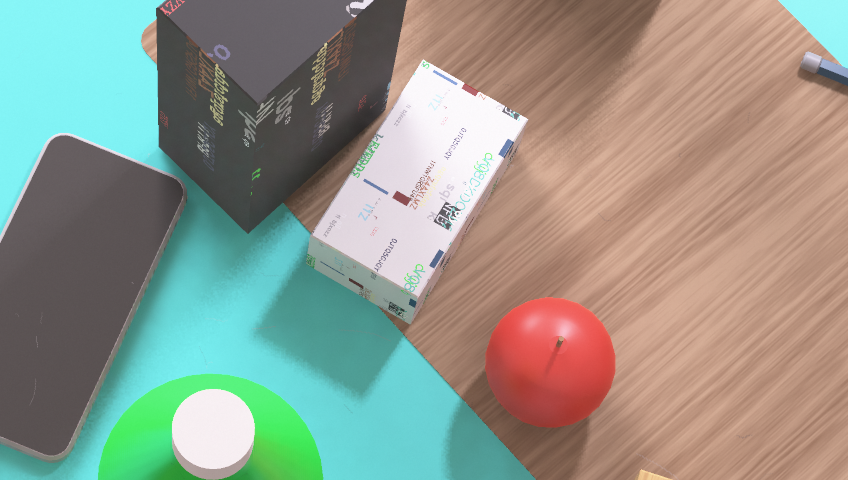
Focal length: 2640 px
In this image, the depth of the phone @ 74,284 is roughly 1.29 meters.
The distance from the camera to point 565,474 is 1.28 meters.
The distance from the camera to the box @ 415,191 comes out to 1.28 meters.
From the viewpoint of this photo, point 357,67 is 1.23 meters away.
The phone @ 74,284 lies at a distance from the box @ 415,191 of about 0.17 meters.
